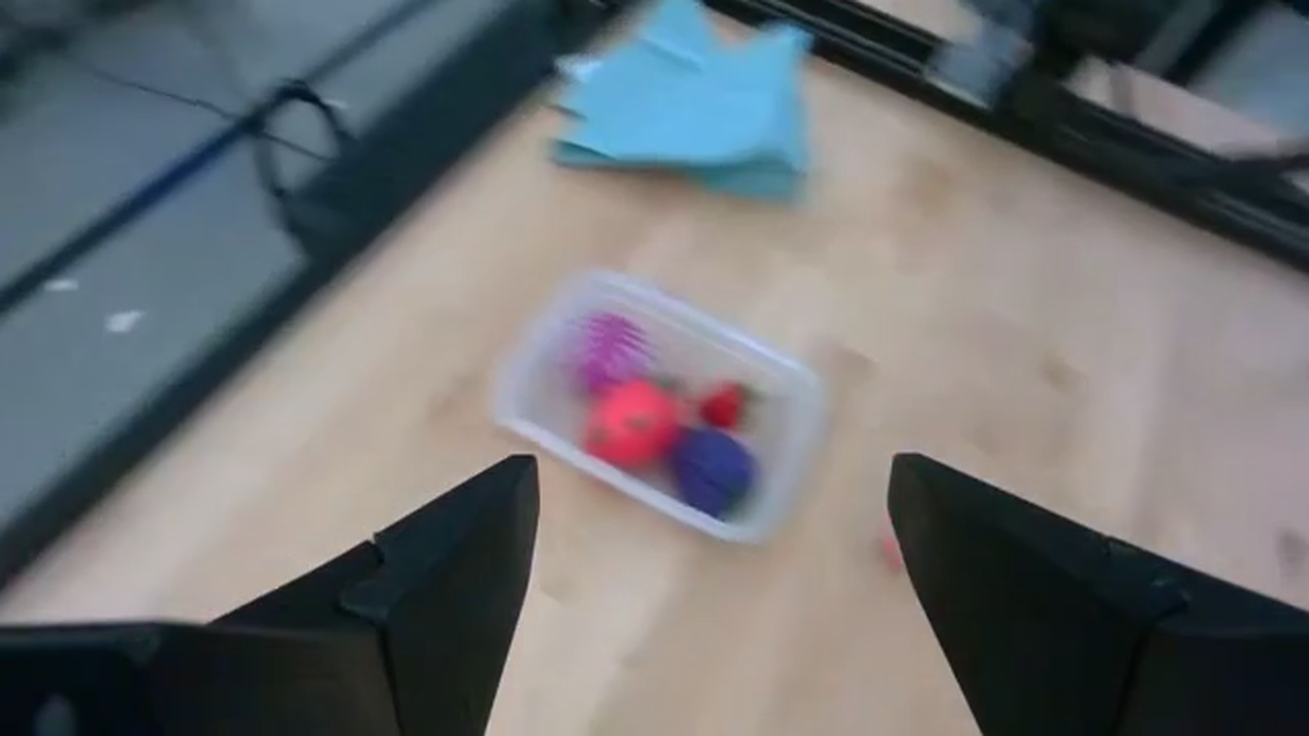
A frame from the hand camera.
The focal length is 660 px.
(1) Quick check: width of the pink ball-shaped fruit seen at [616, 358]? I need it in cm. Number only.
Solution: 4.9
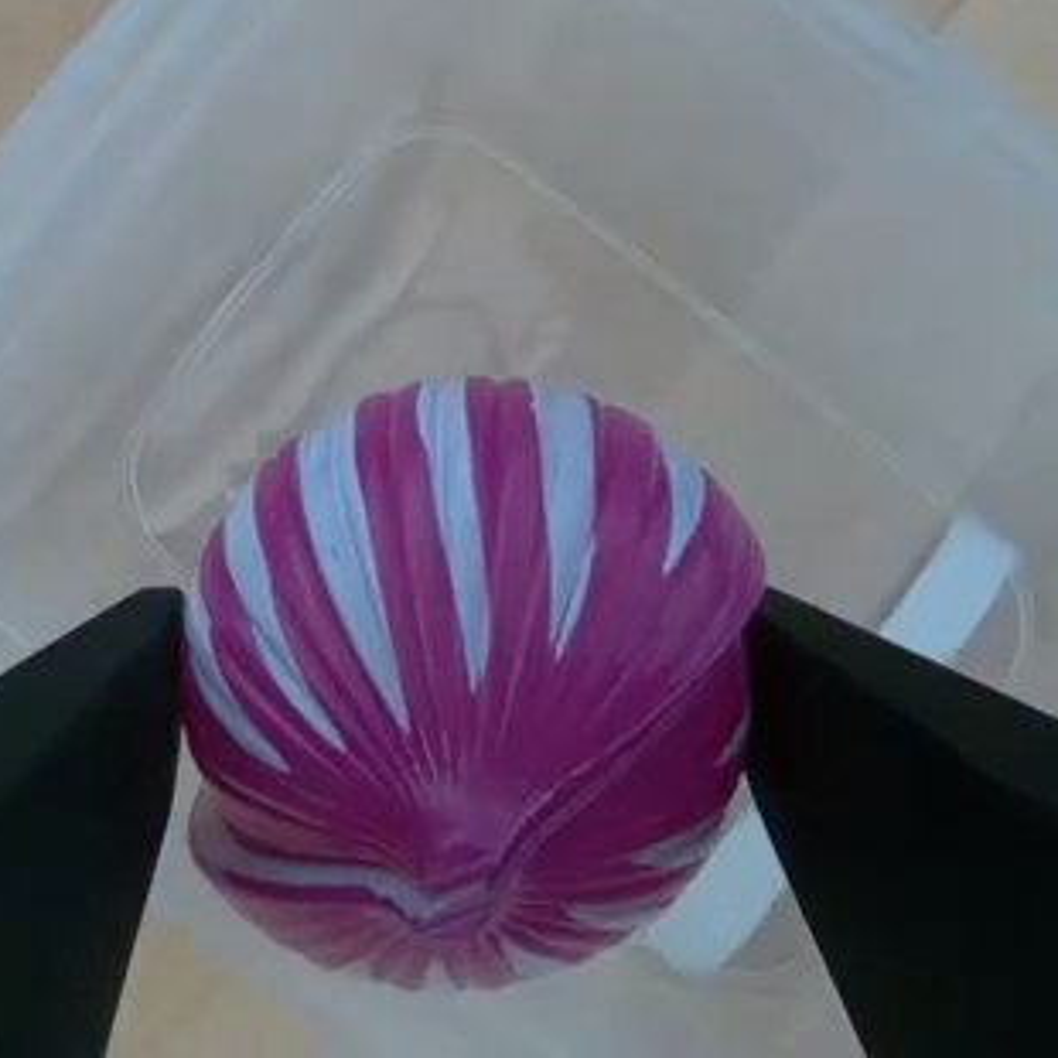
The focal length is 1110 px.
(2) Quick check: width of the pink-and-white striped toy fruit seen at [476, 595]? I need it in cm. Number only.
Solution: 4.8
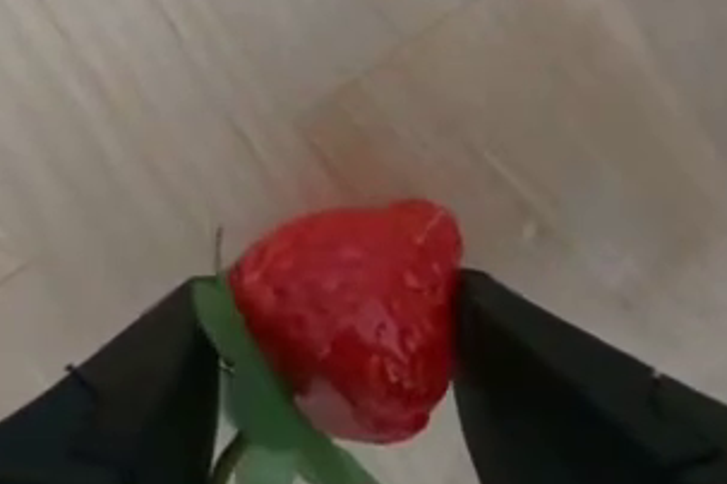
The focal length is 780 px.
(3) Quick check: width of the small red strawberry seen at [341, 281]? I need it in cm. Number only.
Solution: 2.5
